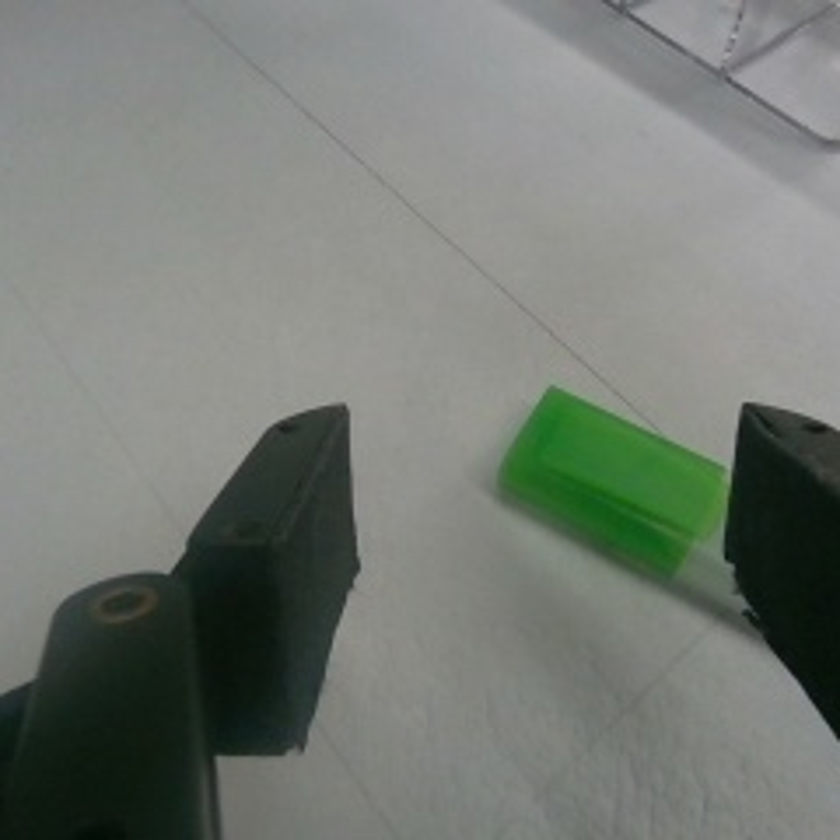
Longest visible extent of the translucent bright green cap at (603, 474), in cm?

4.0 cm.

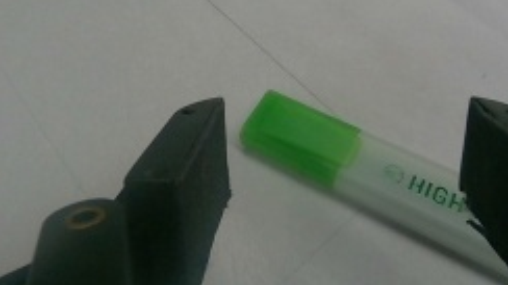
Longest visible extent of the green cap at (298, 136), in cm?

4.0 cm.

